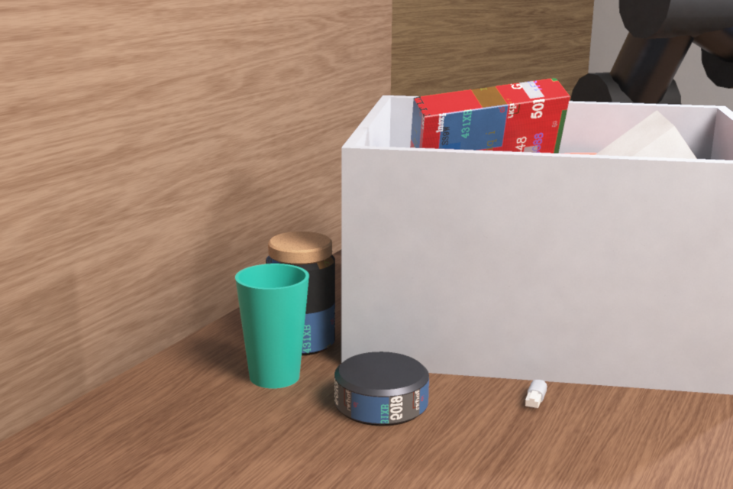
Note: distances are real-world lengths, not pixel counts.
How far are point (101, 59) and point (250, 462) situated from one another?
2.285 feet

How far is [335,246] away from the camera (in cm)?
189.9

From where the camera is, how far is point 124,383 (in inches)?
34.43

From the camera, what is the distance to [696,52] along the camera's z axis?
4.569 m

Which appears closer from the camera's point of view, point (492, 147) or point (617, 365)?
point (617, 365)

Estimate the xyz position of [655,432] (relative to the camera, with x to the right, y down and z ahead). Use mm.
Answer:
(249, 162, 796)

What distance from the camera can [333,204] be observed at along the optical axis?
186.2cm

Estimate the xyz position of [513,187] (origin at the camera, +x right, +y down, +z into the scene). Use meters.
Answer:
(0.132, -0.051, 0.832)

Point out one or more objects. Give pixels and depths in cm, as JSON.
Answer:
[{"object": "can", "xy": [381, 388], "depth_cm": 79.3}, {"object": "cup", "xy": [272, 322], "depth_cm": 83.8}]

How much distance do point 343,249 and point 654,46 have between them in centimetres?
57.4

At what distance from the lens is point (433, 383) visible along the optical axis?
34.65 inches

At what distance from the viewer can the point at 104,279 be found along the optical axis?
4.283 feet

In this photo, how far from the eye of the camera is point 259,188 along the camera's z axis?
1.618 m

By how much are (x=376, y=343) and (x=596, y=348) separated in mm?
209

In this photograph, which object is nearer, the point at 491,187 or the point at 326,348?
the point at 491,187

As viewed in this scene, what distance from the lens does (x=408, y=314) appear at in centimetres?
88.5

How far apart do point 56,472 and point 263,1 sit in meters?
1.002

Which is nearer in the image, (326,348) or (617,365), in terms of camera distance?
(617,365)
